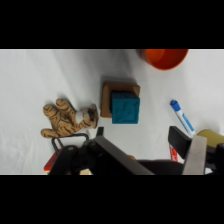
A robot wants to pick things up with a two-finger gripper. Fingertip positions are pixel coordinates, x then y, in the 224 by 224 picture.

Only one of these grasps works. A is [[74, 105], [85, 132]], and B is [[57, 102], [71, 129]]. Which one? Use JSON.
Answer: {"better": "A", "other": "slips"}

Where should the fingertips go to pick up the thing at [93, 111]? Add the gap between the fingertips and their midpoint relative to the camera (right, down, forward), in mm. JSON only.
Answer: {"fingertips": [[74, 136], [77, 106]], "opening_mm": 87, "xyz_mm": [-93, 22, 309]}

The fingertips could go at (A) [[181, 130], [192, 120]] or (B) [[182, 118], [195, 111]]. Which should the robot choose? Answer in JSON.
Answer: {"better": "A", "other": "finger_hits_object"}

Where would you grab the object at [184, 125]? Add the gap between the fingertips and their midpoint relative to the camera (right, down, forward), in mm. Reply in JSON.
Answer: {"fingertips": [[176, 122], [188, 114]], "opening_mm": 39, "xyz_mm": [204, 15, 351]}

